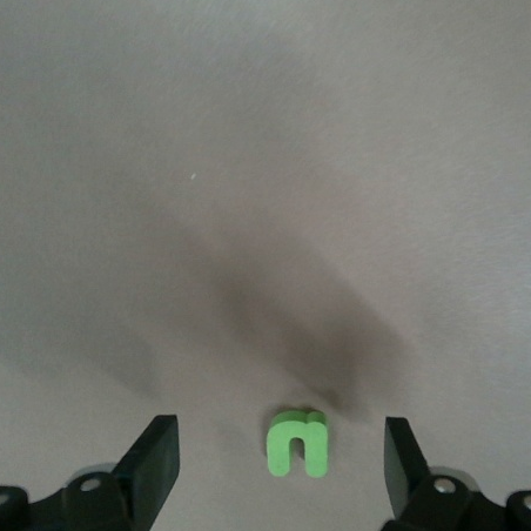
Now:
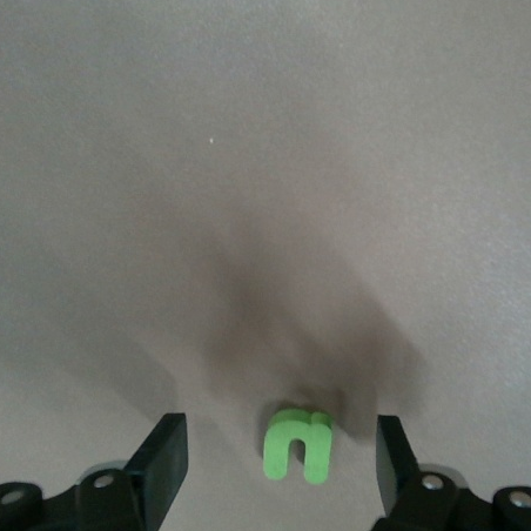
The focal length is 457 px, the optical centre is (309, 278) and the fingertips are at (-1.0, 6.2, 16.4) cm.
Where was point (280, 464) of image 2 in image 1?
[283, 461]
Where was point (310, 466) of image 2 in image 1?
[311, 462]
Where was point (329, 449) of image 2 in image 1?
[326, 444]
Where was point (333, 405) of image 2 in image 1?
[327, 404]
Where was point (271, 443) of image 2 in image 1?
[273, 442]
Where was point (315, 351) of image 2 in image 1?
[307, 354]
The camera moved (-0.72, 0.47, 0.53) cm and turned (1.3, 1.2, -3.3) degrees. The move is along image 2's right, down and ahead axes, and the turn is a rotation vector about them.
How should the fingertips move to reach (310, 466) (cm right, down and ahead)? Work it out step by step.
In image 1: (311, 462)
Lens distortion: small
Corrected for the turn = (311, 462) rotated by (-1.3, -1.2, 3.3) degrees = (290, 474)
Shift in x = 290 − 310 = -20 px
Pixels from centre = 290 − 309 = -19 px
Depth = (focal length × move right − pixels from centre × move ahead) ÷ shift = (457 × (-0.72) − (-19) × 0.53) ÷ (-20) = (-329.04 − (-10.07)) ÷ (-20) = -318.97 ÷ (-20) = 15.9 cm
Right of the camera = (x − centre x) × depth ÷ focal length = (310 − 309) × 15.9 ÷ 457 = 0.0 cm
Down from the camera = (y − centre y) × depth ÷ focal length = (466 − 278) × 15.9 ÷ 457 = 6.5 cm
From the fingertips = (right, down, depth) − fingertips = (0.0, 6.5, 15.9) − (-1.0, 6.2, 16.4) = (1.0, 0.3, -0.5) cm
Is that point where the fingertips would close? yes
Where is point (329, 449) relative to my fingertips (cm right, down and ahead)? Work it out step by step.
In image 1: (326, 444)
Lens distortion: small
Corrected for the turn = (326, 444) rotated by (-1.3, -1.2, 3.3) degrees = (307, 456)
Shift in x = 307 − 329 = -22 px
Pixels from centre = 307 − 309 = -2 px
Depth = (focal length × move right − pixels from centre × move ahead) ÷ shift = (457 × (-0.72) − (-2) × 0.53) ÷ (-22) = (-329.04 − (-1.06)) ÷ (-22) = -327.98 ÷ (-22) = 14.9 cm
Right of the camera = (x − centre x) × depth ÷ focal length = (329 − 309) × 14.9 ÷ 457 = 0.7 cm
Down from the camera = (y − centre y) × depth ÷ focal length = (449 − 278) × 14.9 ÷ 457 = 5.6 cm
From the fingertips = (right, down, depth) − fingertips = (0.7, 5.6, 14.9) − (-1.0, 6.2, 16.4) = (1.7, -0.6, -1.5) cm
Is that point where the fingertips would close? yes
